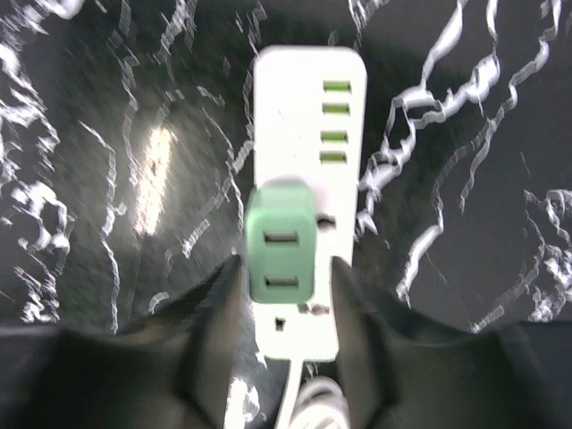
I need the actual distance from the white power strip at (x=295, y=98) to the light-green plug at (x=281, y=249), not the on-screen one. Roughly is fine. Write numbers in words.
Seven centimetres
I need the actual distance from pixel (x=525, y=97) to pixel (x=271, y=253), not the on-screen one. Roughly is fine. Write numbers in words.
Sixteen centimetres
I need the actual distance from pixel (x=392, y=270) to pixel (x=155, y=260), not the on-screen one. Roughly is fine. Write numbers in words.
Fourteen centimetres
